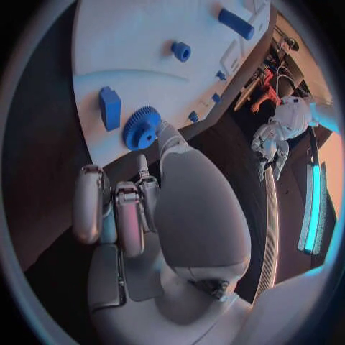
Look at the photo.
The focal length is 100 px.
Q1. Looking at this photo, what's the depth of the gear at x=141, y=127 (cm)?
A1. 11.8

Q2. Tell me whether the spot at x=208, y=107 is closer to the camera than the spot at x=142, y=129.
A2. no

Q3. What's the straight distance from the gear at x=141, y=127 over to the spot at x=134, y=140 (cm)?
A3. 1.9

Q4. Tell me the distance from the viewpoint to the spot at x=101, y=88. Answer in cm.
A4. 6.0

